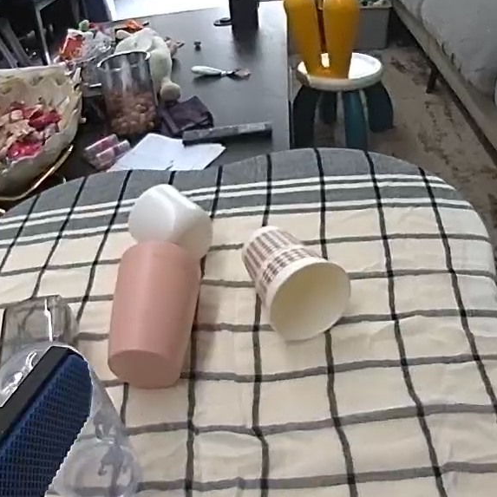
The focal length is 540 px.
- How wide does the hand have to open to take the pink cup at (156, 284)?
- Approximately 6.5 cm.
- I'd like the distance from the camera to the pink cup at (156, 284).
- Approximately 41.0 cm.
